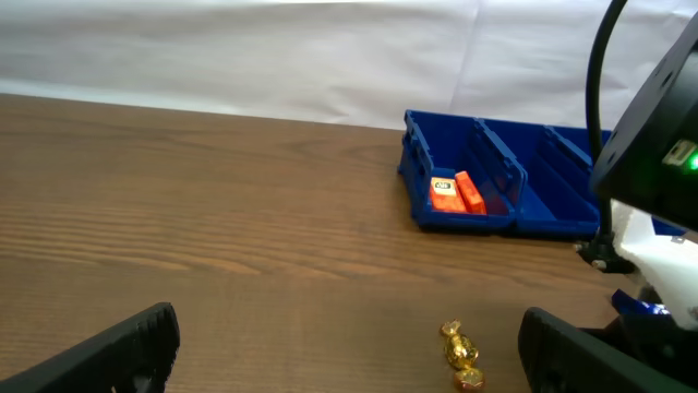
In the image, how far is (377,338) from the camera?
10.95 inches

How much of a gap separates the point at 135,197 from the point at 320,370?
0.284 m

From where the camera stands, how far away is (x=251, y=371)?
0.245 m

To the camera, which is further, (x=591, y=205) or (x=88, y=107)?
(x=88, y=107)

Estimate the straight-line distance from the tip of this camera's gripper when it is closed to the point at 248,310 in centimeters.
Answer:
21.3

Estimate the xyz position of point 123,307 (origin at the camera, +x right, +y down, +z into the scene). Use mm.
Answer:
(-172, 86, 275)

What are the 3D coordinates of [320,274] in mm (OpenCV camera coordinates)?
(-21, 72, 328)

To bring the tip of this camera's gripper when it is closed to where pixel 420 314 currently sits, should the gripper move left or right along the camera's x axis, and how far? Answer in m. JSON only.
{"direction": "right", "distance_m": 0.066}

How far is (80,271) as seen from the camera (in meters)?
0.298

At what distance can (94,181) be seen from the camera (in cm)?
40.5

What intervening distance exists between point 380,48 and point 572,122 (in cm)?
37.8

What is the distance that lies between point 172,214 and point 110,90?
1.167ft

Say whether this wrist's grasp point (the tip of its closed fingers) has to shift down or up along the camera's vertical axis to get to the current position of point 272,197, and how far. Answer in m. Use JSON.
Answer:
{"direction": "up", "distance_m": 0.036}

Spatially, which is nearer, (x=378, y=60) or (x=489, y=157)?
(x=489, y=157)

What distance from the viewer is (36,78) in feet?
1.872

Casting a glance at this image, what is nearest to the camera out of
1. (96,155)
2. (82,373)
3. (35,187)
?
(82,373)

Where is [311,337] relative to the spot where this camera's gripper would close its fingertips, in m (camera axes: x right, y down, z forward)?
(-0.025, 0.073, 0.176)

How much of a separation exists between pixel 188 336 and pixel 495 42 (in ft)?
1.933

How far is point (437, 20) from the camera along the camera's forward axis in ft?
1.795

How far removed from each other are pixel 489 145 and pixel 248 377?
36.9 cm

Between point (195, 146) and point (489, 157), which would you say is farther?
point (195, 146)

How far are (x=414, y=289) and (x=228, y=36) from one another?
1.563 feet

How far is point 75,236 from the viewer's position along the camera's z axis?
33.1 centimetres

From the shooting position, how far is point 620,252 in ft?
0.626

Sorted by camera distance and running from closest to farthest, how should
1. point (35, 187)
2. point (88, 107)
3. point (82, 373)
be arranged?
point (82, 373), point (35, 187), point (88, 107)

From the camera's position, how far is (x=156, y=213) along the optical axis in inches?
14.65

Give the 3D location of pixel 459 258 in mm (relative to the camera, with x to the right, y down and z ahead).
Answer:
(122, 64, 368)
